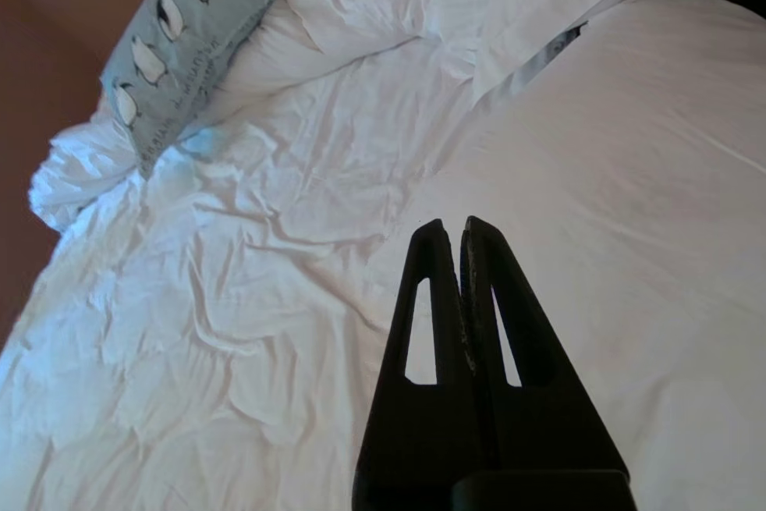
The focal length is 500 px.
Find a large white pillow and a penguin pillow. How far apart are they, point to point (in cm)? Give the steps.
Large white pillow: at (543, 4), depth ≈ 57.2 cm
Penguin pillow: at (200, 13), depth ≈ 101.3 cm
Offset across the image ≈ 62.5 cm
Depth offset = 101.3 - 57.2 = 44.1 cm
Straight-line distance = √(offset across the image² + depth offset²) = √(62.5² + 44.1²) = 76.5 cm
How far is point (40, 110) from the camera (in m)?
2.272
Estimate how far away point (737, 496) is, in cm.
36.0
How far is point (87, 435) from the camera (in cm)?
88.0
